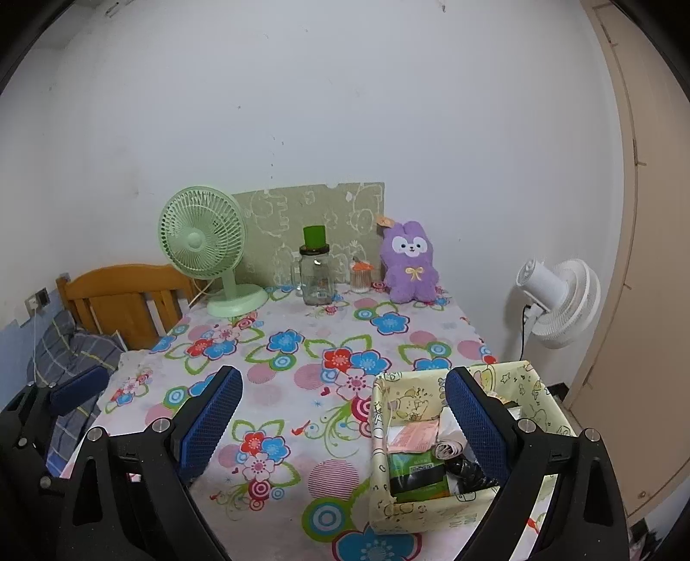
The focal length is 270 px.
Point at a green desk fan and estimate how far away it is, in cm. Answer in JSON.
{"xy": [202, 232], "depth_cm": 48.2}
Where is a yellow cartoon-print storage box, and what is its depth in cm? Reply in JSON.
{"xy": [403, 398], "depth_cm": 27.9}
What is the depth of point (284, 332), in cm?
54.3
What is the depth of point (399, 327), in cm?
53.5
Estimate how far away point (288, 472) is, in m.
0.257
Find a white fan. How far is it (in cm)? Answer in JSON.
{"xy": [566, 294], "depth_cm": 56.1}
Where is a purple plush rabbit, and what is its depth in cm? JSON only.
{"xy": [410, 277], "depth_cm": 61.3}
